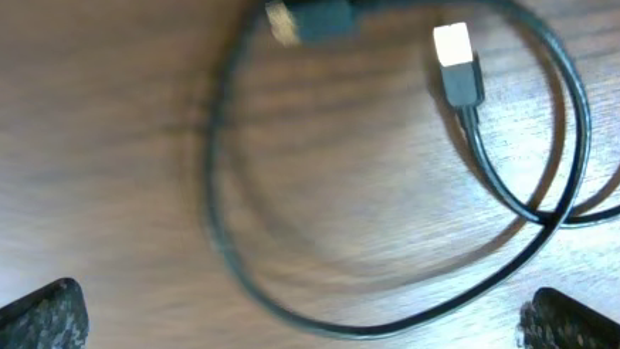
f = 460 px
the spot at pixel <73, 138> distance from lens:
160 mm
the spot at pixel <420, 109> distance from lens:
185 mm
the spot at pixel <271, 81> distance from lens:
167 mm
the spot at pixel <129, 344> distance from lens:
199 mm
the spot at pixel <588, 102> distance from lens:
200 mm
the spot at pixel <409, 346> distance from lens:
236 mm
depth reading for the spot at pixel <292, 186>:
186 mm
